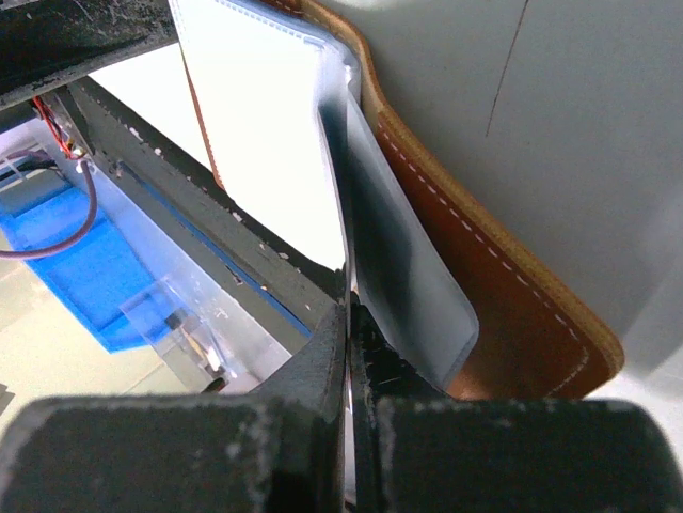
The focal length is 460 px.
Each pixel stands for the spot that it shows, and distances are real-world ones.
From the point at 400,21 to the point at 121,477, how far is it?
90 millimetres

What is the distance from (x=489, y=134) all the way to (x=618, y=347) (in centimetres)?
5.3

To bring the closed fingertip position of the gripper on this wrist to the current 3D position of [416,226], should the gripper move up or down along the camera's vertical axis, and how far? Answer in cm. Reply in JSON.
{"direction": "up", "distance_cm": 2.5}

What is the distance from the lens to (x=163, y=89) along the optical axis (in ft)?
0.681

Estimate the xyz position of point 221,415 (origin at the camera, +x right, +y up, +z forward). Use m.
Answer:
(-0.009, -0.012, 0.034)

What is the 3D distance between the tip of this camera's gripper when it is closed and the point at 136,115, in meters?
0.201

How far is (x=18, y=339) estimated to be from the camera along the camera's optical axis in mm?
1498

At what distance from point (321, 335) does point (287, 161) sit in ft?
0.220

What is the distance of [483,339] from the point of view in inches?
4.98

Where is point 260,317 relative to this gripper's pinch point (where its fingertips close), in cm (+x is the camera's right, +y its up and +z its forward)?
(-5.8, -2.5, 16.8)

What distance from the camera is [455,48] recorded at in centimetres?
8.5

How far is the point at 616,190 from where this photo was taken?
79mm

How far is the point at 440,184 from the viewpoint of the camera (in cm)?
10.3

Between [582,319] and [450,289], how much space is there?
30 mm

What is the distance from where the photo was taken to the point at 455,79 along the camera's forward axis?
3.53 inches

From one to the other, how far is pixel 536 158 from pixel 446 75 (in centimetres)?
2.4

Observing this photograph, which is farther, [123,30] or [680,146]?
[123,30]

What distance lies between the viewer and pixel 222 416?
3.4 centimetres

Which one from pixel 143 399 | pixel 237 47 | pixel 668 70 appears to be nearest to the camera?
pixel 143 399

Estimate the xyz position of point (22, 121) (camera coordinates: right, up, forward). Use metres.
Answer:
(-0.279, 0.118, 0.405)

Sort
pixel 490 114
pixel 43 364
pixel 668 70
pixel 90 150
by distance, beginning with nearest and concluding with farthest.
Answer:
pixel 668 70
pixel 490 114
pixel 90 150
pixel 43 364

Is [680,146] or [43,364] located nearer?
[680,146]

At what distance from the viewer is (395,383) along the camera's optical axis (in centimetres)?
8.3

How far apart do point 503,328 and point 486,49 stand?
68 millimetres

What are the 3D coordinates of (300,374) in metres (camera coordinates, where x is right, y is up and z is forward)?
(-0.008, -0.022, 0.087)

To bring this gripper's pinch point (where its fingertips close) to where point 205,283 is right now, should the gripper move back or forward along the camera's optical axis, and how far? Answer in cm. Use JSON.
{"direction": "forward", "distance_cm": 24.9}

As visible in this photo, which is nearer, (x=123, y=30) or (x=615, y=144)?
(x=615, y=144)
